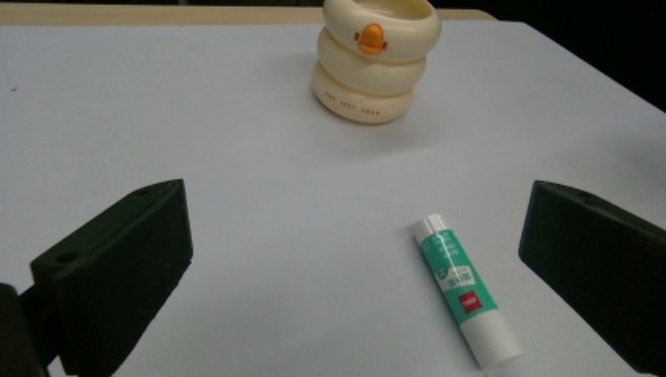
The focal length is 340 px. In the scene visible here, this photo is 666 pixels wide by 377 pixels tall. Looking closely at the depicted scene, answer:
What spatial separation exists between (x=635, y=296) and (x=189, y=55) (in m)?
0.380

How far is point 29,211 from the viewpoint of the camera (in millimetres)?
206

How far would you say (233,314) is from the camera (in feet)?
0.628

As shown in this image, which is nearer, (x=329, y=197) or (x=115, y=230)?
(x=115, y=230)

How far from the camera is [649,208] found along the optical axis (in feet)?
1.092

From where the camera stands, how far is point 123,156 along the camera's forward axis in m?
0.247

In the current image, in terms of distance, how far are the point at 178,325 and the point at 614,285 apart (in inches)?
7.40

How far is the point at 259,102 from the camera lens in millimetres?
318

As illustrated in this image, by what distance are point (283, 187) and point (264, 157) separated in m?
0.034

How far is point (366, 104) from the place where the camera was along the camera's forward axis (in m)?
0.308

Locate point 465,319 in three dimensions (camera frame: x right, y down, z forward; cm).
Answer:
(7.8, 7.7, 20.0)

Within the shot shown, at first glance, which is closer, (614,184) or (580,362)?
(580,362)

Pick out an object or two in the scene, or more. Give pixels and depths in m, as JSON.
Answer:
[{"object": "glue stick", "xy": [467, 289], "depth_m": 0.205}, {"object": "orange beak-like knob", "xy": [371, 38], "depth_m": 0.259}]

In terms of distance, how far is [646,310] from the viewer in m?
0.066

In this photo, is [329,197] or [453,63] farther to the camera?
[453,63]

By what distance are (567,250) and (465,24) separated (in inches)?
22.55

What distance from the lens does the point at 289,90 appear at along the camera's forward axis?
34.0 cm

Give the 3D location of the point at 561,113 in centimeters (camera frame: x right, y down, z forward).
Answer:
(28.6, -9.4, 42.3)
